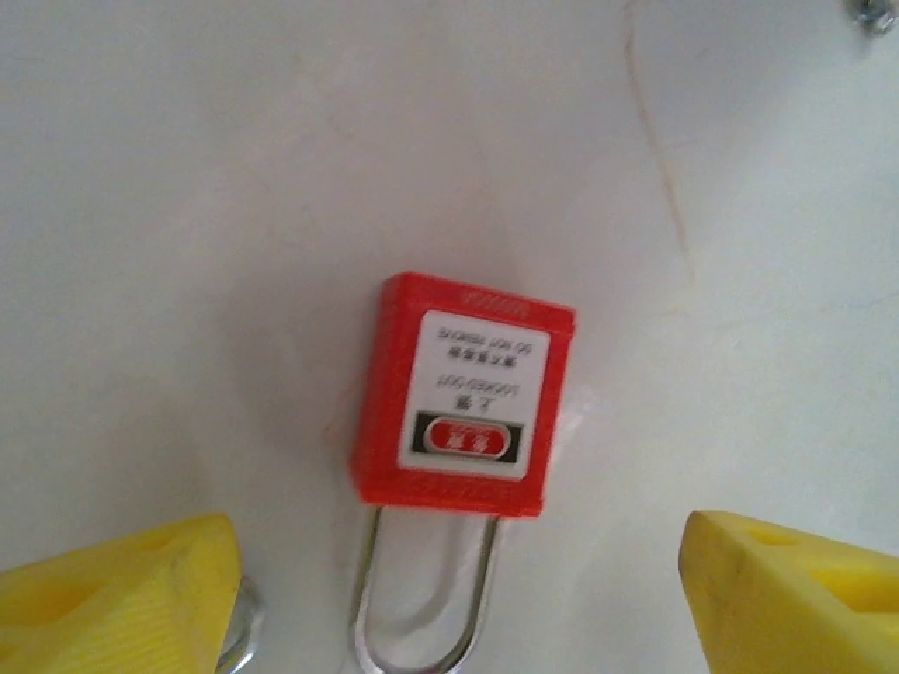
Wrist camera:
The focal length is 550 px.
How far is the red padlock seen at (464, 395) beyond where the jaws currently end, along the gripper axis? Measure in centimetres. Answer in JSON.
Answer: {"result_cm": 2.8}
